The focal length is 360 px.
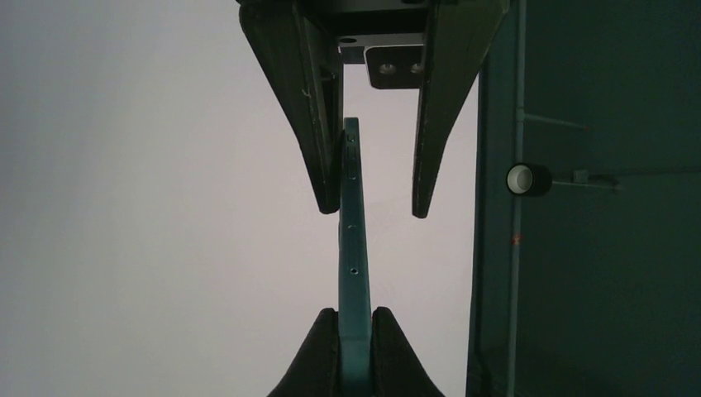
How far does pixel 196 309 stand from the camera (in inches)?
19.43

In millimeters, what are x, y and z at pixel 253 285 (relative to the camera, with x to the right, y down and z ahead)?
(-147, 125, 530)

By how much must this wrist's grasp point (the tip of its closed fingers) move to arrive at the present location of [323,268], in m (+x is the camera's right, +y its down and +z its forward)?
(-0.048, 0.075, 0.485)

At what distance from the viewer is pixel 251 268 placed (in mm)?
527

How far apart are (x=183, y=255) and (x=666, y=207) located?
98.21 inches

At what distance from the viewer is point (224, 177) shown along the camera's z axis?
1.664ft

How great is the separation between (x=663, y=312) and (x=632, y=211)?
58.7 cm

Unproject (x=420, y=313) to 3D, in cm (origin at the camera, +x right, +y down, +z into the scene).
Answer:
(12.9, 21.0, 67.0)

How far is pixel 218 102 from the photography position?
501 millimetres

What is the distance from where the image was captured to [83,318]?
0.435 metres

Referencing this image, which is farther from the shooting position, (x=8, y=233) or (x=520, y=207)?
(x=520, y=207)

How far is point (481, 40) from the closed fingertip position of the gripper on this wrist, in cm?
9.0

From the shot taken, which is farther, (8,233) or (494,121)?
(494,121)

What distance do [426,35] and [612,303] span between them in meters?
2.569

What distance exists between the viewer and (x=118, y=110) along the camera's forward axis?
446mm

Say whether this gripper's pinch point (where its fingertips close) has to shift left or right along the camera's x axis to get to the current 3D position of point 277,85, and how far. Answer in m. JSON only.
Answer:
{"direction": "left", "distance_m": 0.027}

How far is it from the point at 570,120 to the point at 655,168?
0.512 m

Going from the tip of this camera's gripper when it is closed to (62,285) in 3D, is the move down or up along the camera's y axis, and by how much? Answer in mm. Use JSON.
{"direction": "down", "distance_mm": 68}

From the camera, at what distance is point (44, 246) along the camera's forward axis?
1.365 ft

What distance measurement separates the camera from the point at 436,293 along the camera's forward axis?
2.250 feet

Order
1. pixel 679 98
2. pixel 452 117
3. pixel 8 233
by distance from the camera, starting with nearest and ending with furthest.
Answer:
pixel 452 117
pixel 8 233
pixel 679 98

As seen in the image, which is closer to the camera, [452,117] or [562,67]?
[452,117]

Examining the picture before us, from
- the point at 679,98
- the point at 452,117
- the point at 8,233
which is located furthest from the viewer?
the point at 679,98

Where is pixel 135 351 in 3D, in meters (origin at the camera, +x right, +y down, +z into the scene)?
(-0.284, 0.196, 0.461)

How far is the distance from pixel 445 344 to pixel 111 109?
682mm

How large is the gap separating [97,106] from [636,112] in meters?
2.521

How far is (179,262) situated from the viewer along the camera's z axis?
0.483 meters
